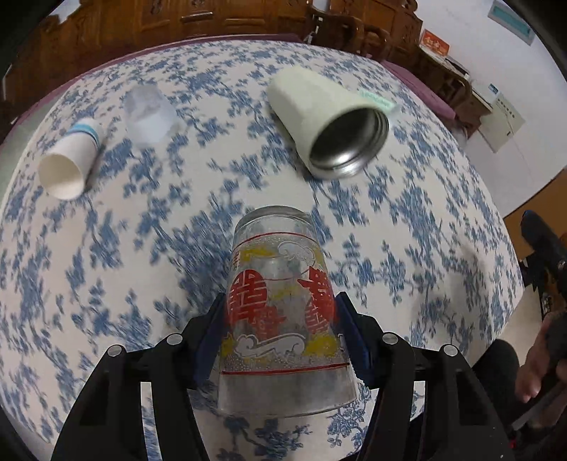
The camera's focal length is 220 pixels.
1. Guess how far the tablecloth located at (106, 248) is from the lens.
Around 14.7 cm.
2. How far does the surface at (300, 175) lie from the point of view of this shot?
Around 21.2 cm.
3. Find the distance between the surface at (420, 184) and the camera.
It's about 24.8 cm away.
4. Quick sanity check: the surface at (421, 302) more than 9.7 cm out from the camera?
Yes.
